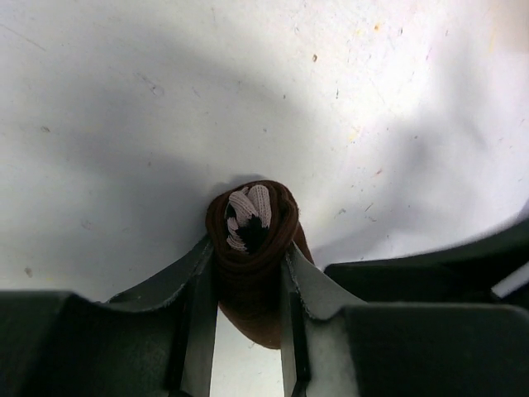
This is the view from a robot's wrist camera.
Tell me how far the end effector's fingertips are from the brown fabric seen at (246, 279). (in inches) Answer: 1.1
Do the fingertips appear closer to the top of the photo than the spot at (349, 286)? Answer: yes
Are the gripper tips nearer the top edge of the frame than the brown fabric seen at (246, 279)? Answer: yes
